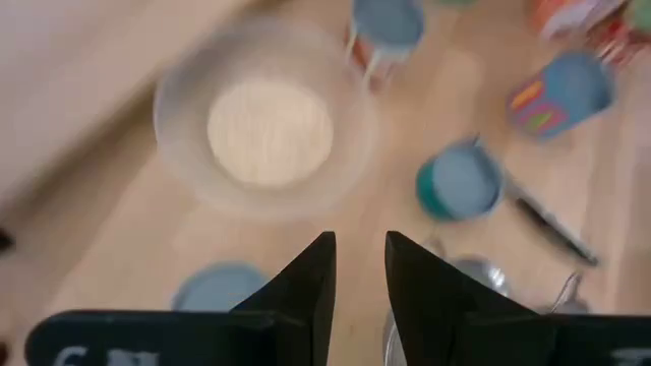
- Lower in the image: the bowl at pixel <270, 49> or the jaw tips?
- the jaw tips
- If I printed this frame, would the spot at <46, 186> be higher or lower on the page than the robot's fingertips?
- higher
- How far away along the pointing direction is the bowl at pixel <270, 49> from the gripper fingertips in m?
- 0.196 metres
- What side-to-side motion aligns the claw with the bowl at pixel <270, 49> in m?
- left by 0.059 metres
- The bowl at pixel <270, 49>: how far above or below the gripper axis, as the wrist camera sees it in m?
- up by 0.069 metres
